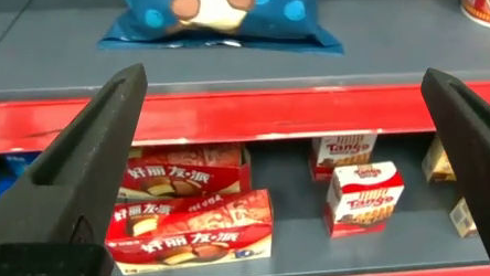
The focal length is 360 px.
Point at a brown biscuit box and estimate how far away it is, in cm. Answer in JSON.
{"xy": [182, 232], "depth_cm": 51.2}
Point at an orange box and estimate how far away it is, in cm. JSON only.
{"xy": [366, 187], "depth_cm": 54.7}
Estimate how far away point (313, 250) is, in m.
0.607
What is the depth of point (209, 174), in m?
0.604
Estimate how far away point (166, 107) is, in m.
0.282
